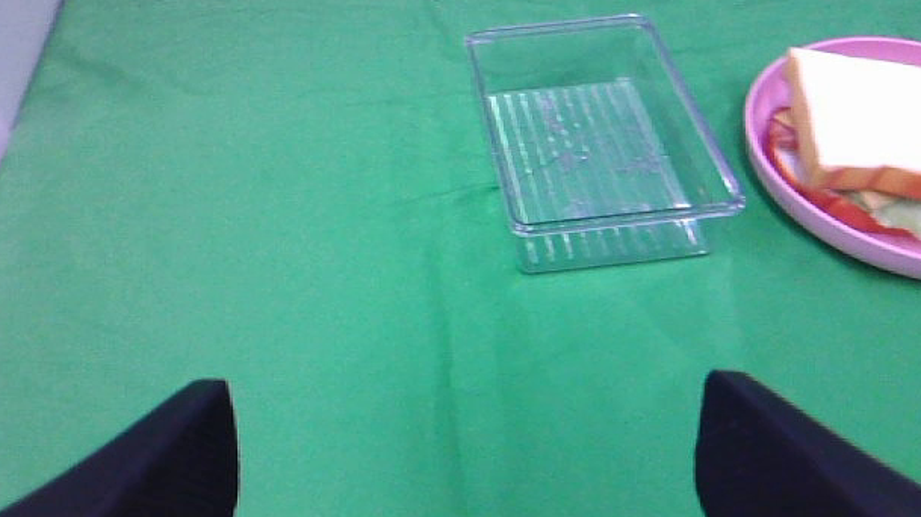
Compared with the jaws, the white bread slice at pixel (871, 120) is off to the right.
Judging by eye, the white bread slice at pixel (871, 120) is 45 cm from the camera.
